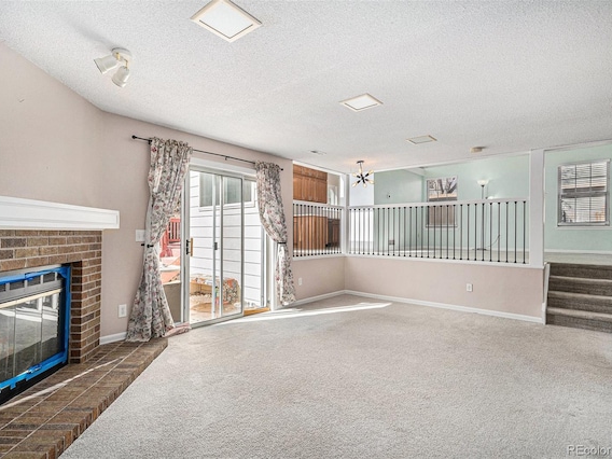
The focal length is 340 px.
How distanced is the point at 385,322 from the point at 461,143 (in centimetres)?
268

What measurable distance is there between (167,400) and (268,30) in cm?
260

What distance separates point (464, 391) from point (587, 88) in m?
2.71

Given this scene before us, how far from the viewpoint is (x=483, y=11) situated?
196cm

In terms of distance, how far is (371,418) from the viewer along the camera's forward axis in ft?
7.40

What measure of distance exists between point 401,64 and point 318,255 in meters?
4.06

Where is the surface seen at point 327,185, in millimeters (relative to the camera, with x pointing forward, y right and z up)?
(7416, 442, 940)

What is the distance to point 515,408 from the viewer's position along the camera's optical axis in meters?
2.43

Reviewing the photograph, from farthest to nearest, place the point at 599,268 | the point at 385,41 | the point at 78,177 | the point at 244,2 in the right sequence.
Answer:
the point at 599,268, the point at 78,177, the point at 385,41, the point at 244,2

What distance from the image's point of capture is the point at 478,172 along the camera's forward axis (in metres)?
9.26

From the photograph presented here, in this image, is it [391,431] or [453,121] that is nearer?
[391,431]

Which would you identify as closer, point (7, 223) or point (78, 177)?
point (7, 223)

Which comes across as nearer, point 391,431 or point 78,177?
point 391,431

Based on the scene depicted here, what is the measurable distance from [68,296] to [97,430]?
4.44 ft

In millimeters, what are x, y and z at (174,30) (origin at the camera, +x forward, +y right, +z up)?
(2085, -818, 1228)

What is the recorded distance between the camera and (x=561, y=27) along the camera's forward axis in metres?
2.12

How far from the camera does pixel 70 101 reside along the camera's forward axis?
9.55 ft

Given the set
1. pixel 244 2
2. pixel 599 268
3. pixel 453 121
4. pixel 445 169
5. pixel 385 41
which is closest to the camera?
pixel 244 2

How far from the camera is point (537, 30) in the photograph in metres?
2.15

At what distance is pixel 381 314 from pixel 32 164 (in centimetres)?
449

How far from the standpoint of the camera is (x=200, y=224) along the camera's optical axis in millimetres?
4426

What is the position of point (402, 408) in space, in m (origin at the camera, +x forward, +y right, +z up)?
(2.39, 0.66, -1.24)

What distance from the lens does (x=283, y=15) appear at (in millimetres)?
1939
